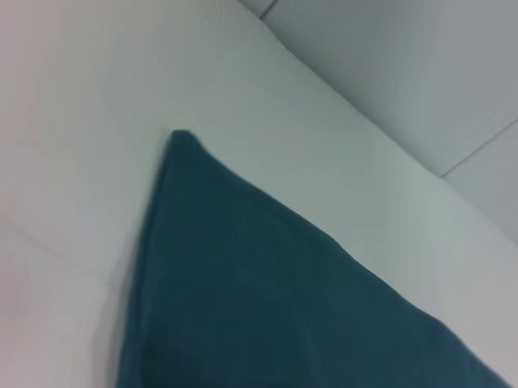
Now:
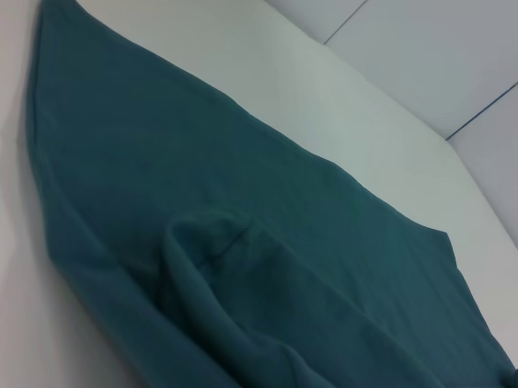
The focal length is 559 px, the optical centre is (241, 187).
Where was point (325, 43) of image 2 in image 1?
[442, 177]
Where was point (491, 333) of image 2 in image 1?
out of view
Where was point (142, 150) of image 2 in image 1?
[238, 301]
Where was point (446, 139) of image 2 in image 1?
out of view
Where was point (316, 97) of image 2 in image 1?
[427, 240]
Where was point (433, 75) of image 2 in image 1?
out of view
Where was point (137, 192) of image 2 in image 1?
[226, 351]
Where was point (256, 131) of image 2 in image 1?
[358, 281]
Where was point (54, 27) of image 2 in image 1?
[176, 169]
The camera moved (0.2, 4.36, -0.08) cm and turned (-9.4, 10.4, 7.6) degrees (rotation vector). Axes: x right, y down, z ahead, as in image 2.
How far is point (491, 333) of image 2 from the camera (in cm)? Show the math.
Match in image 1: out of view, so can't triangulate
Depth ≈ 58.4 cm
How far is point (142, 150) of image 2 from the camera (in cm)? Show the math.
Match in image 1: (238, 301)
Lens distortion: small
Corrected for the turn = (238, 301) rotated by (9.4, -10.4, -7.6) degrees = (146, 215)
Parallax in y = 215 − 150 = 65 px
Pixels from centre = 215 − 187 = 28 px
Depth = (focal length × move down − pixels from centre × move ahead) / parallax = (559 × 4.36 − 28 × (-0.08)) / 65 = (2437.24 − (-2.24)) / 65 = 2439.48 / 65 = 37.5 cm
